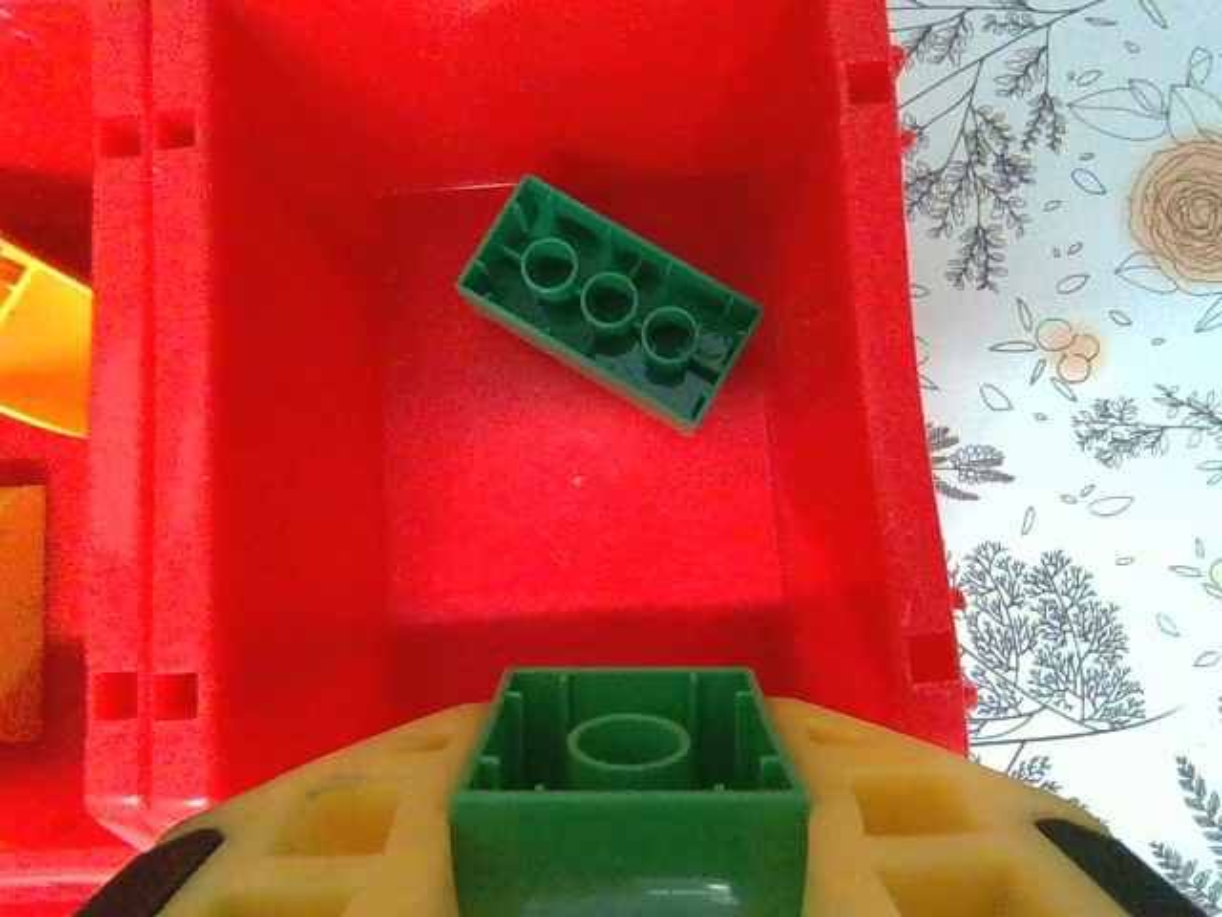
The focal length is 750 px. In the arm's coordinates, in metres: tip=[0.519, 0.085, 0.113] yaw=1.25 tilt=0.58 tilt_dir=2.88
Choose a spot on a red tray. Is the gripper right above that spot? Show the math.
Red tray: pixel (350, 505)
Spot straight below the gripper: (626, 742)
Gap right in the image ≈ -0.063 m
Gap up in the image ≈ 0.035 m
Image right, in the arm's axes = (cos(yaw), sin(yaw)) = (cos(1.25), sin(1.25)) = (0.315, 0.949)
Image up, in the arm's axes = (-sin(yaw), cos(yaw)) = (-0.949, 0.315)
Move = gap right × image right + gap up × image up = -0.063 × (0.315, 0.949) + 0.035 × (-0.949, 0.315) = (-0.053, -0.049) m
New position = tip + move = (0.519, 0.085) + (-0.053, -0.049) = (0.466, 0.036) m
Distance to move = √((-0.053)² + (-0.049)²) = 0.072 m
Lined up (within 0.02 m)? 0.072 ≥ 0.02, so no
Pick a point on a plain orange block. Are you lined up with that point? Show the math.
Plain orange block: pixel (23, 505)
Spot straight below the gripper: (626, 742)
Gap right in the image ≈ -0.153 m
Gap up in the image ≈ 0.038 m
Image right, in the arm's axes = (cos(yaw), sin(yaw)) = (cos(1.25), sin(1.25)) = (0.315, 0.949)
Image up, in the arm's axes = (-sin(yaw), cos(yaw)) = (-0.949, 0.315)
Move = gap right × image right + gap up × image up = -0.153 × (0.315, 0.949) + 0.038 × (-0.949, 0.315) = (-0.084, -0.133) m
New position = tip + move = (0.519, 0.085) + (-0.084, -0.133) = (0.435, -0.048) m
Distance to move = √((-0.084)² + (-0.133)²) = 0.157 m
Lined up (within 0.02 m)? 0.157 ≥ 0.02, so no
